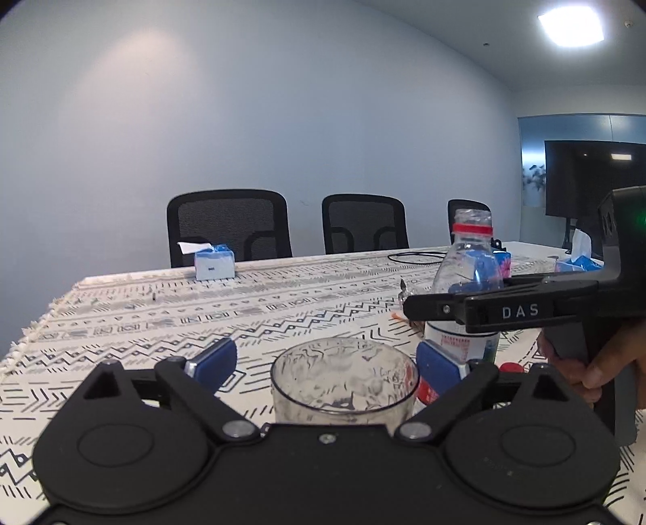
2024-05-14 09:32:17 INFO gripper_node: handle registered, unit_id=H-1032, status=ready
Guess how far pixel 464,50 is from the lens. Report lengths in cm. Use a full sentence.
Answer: The picture puts pixel 464,50 at a depth of 225 centimeters.
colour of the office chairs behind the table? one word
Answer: Black
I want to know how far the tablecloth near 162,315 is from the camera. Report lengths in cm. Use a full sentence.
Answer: Relative to the camera, the tablecloth near 162,315 sits at a depth of 44 centimeters.
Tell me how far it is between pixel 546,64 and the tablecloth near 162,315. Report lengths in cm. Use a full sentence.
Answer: A straight line from pixel 546,64 to the tablecloth near 162,315 would be 382 centimeters long.
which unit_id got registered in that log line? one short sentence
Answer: The registered unit_id is H-1032.
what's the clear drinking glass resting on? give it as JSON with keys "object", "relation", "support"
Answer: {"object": "glass", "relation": "on", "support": "table"}
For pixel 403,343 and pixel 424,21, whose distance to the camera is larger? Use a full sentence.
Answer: Between pixel 424,21 and pixel 403,343, the one that lies farther from the camera is pixel 424,21.
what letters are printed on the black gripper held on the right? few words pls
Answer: The letters "DAS"
